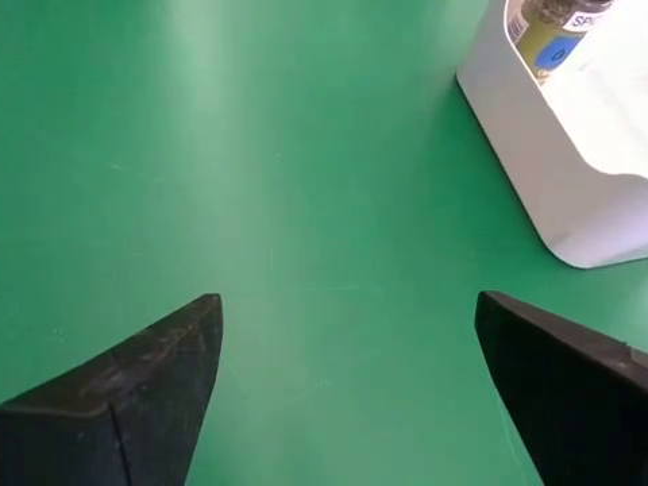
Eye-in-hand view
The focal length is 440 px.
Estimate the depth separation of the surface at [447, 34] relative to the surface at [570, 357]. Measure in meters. Looks like 0.291 meters.
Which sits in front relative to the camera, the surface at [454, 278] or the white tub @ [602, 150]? The surface at [454, 278] is in front.
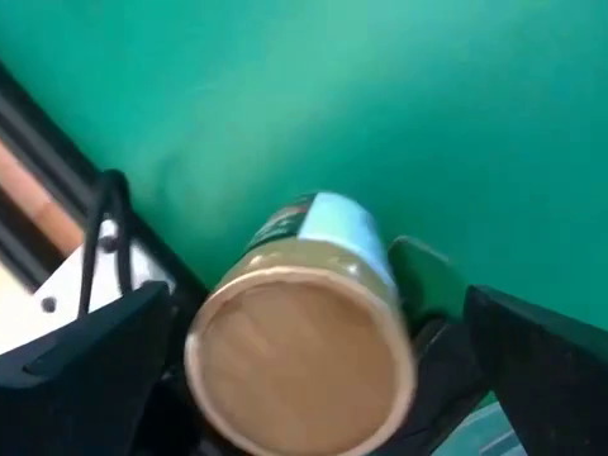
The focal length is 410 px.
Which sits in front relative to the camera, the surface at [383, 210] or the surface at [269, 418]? The surface at [269, 418] is in front.
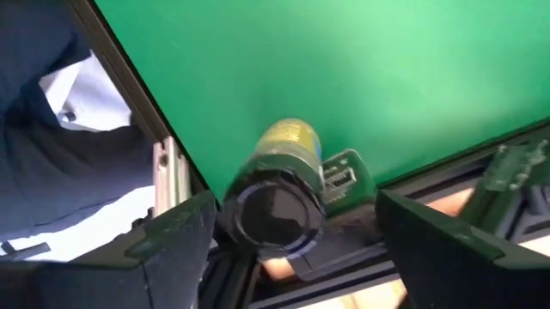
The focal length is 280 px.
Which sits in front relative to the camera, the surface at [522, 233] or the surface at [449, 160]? The surface at [522, 233] is in front.
